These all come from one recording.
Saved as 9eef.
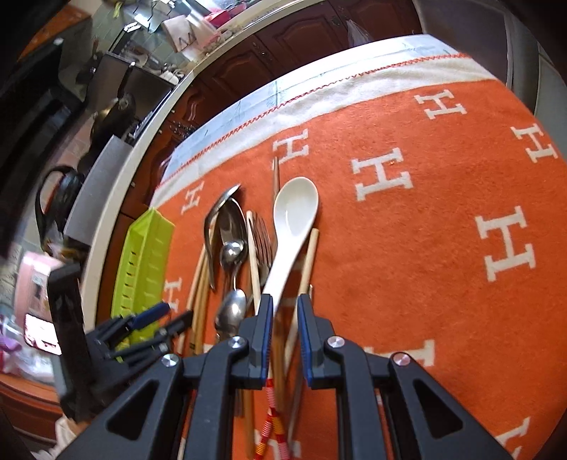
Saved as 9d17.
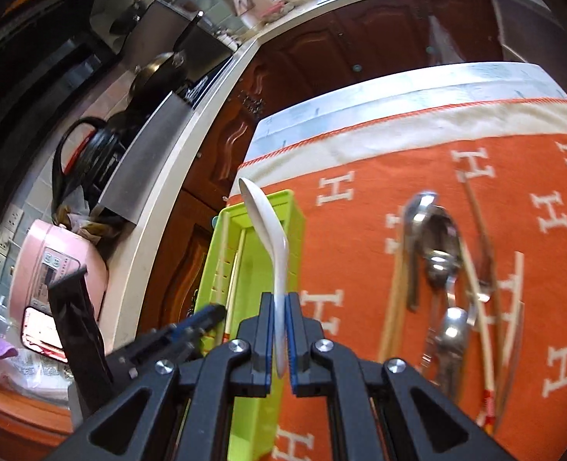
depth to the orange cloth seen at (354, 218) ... 25.2 centimetres.
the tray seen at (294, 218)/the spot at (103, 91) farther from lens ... The spot at (103, 91).
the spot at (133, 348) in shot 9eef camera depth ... 13.7 centimetres.
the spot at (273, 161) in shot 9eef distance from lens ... 23.2 centimetres.
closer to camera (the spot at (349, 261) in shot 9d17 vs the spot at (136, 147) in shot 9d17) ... The spot at (349, 261) in shot 9d17.
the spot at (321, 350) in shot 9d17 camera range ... 7.5 centimetres.
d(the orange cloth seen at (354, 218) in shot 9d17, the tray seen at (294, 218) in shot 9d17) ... 6.6 centimetres.
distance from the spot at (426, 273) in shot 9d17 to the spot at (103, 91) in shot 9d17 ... 126.7 centimetres.
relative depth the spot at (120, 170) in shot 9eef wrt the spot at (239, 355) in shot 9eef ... 41.0 centimetres.
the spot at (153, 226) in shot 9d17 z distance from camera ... 36.4 centimetres.
